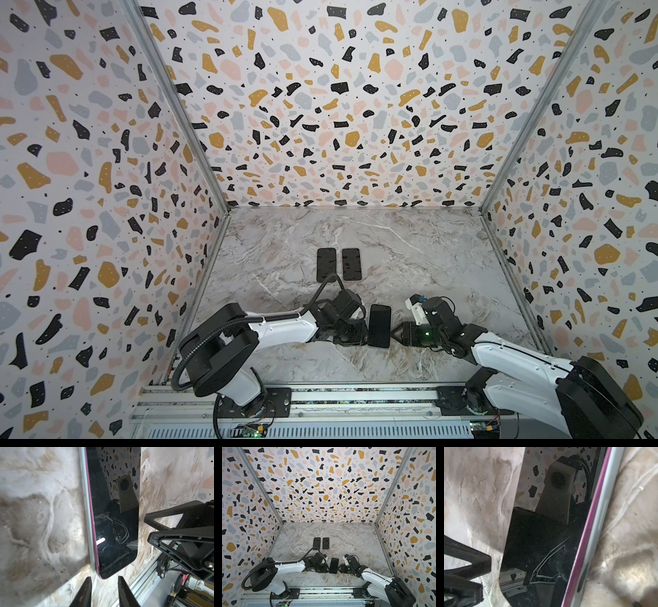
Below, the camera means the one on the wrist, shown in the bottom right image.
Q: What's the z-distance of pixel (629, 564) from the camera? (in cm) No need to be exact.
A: That's 10 cm.
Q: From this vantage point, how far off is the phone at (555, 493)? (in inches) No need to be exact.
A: Roughly 5 in.
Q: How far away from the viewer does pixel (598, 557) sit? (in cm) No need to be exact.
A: 11 cm, roughly.
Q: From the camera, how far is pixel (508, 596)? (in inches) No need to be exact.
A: That's 6 in.
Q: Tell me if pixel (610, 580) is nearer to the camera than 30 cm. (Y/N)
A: Y
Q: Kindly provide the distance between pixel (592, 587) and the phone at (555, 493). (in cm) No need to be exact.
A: It comes to 6 cm.
